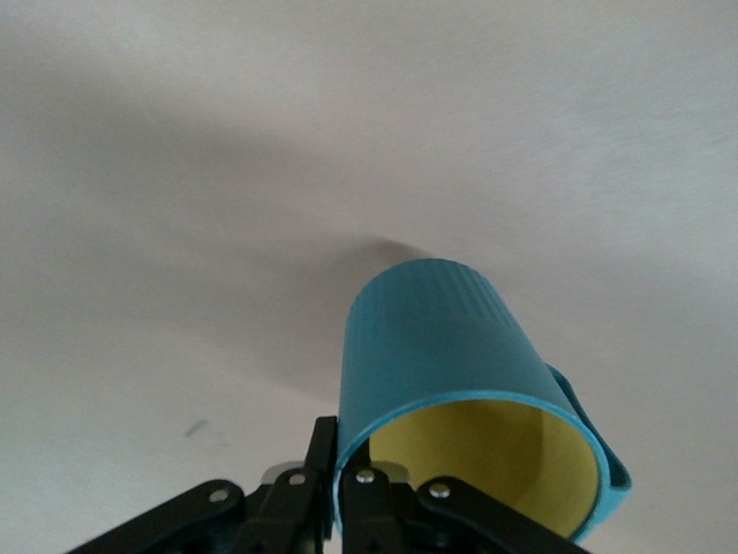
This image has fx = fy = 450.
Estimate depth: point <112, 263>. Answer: Approx. 26.1 cm.
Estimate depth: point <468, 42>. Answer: Approx. 21.1 cm.
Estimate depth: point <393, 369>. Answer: Approx. 13.3 cm.
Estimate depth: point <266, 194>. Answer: Approx. 24.1 cm.
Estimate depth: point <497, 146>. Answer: Approx. 22.2 cm.
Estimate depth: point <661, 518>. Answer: Approx. 27.0 cm.
